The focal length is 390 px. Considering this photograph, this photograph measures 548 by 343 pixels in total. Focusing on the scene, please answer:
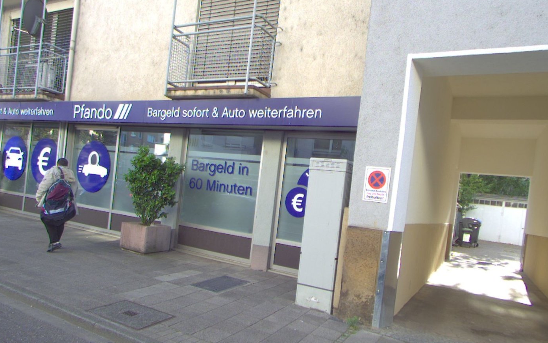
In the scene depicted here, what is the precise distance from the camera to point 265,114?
258 inches

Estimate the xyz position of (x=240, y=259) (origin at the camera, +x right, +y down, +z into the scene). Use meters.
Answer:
(-0.63, 1.57, 7.12)

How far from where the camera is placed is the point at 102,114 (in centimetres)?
851

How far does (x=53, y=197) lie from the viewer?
6.48 m

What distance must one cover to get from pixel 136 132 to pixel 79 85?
5.42 ft

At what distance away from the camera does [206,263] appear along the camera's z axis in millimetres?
7030

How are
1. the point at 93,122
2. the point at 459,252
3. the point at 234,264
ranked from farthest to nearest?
1. the point at 459,252
2. the point at 93,122
3. the point at 234,264

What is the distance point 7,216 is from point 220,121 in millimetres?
7446

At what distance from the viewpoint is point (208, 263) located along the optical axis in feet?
23.1

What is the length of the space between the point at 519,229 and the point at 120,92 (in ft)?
85.1

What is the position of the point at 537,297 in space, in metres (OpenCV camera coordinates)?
(5.45, 2.49, 7.83)

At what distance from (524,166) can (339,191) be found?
10749 millimetres

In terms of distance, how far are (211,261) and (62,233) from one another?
2674 millimetres

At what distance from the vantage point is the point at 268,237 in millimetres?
6828

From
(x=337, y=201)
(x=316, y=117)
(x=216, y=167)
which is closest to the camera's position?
(x=337, y=201)

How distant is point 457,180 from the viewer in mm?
13731

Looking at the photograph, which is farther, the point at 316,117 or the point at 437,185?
the point at 437,185

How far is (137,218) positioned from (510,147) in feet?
38.9

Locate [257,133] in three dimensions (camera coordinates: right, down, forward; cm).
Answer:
(-34, -72, 798)

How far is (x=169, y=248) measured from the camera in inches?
300

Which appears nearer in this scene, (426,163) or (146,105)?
(426,163)

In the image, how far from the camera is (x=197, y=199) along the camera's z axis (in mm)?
8252

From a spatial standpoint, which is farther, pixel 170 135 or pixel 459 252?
pixel 459 252
